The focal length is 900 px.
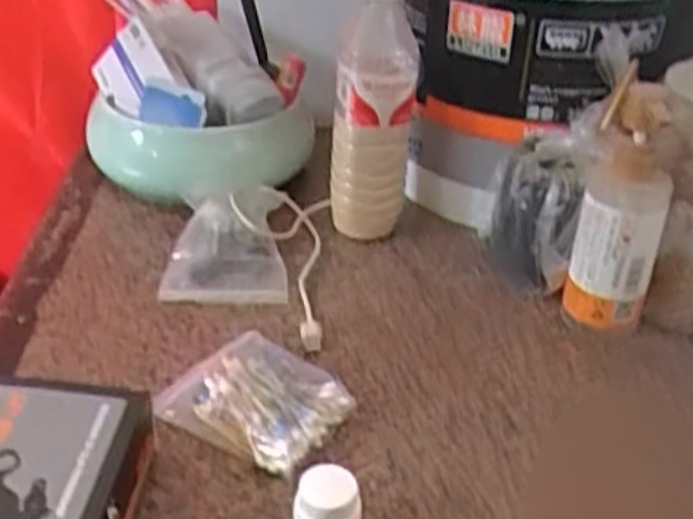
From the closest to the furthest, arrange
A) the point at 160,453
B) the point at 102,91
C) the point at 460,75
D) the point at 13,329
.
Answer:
the point at 160,453 → the point at 13,329 → the point at 460,75 → the point at 102,91

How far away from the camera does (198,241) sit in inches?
28.84

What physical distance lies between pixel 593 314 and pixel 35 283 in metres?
0.424

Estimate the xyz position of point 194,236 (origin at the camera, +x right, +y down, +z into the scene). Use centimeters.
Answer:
(-12.4, -1.9, 73.4)

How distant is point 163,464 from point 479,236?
1.176 feet

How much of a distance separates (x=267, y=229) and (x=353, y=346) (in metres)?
0.142

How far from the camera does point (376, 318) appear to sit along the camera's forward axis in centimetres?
69.0

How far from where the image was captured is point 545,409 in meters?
0.611

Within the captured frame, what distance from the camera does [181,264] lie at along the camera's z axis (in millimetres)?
718

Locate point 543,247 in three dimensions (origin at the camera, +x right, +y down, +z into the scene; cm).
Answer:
(15.1, -1.0, 68.3)

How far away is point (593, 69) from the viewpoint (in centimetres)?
69.8

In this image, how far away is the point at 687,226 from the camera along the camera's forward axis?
64.1 centimetres

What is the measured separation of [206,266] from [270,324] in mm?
83

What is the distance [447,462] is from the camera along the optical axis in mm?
563

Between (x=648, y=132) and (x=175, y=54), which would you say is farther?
(x=175, y=54)

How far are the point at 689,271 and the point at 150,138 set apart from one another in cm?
45.9

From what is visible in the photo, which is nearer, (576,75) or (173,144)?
(576,75)

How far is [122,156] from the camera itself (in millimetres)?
817

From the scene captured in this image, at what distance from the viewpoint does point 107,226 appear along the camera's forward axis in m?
0.773

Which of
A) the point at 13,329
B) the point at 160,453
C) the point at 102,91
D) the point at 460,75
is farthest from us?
the point at 102,91

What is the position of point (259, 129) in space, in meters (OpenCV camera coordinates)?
(-0.078, -0.116, 0.802)

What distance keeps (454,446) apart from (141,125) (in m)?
0.398
